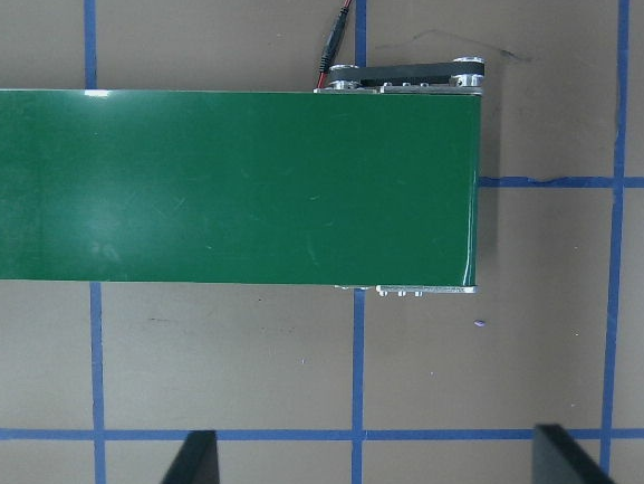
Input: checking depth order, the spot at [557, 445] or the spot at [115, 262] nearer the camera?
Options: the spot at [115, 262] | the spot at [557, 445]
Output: the spot at [557, 445]
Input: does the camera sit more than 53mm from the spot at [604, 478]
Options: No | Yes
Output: Yes
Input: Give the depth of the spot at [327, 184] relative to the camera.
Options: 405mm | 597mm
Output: 405mm
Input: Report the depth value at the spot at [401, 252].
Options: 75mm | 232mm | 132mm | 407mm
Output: 407mm
